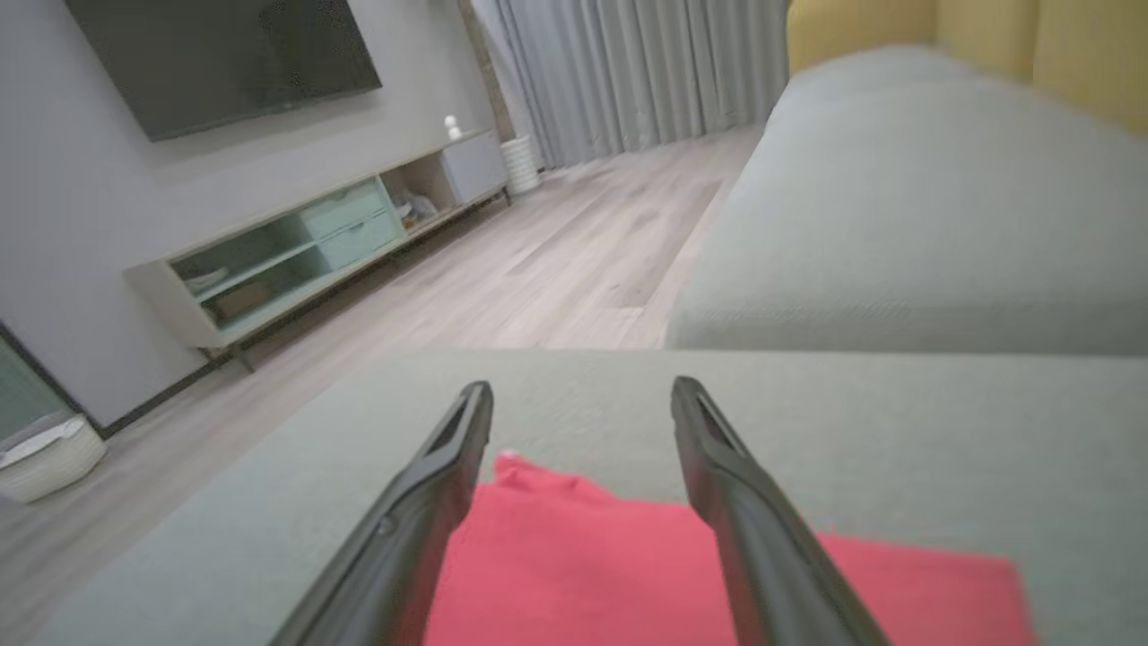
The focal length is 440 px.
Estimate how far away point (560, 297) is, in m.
1.47
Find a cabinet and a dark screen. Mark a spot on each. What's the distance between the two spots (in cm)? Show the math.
Cabinet: at (313, 242), depth ≈ 188.0 cm
Dark screen: at (224, 62), depth ≈ 177.3 cm
Offset in the image plane ≈ 81.7 cm
Depth offset = 188.0 - 177.3 = 10.7 cm
Straight-line distance = √(offset in the image plane² + depth offset²) = √(81.7² + 10.7²) = 82.4 cm
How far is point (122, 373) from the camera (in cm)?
160.8
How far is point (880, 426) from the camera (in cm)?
23.5
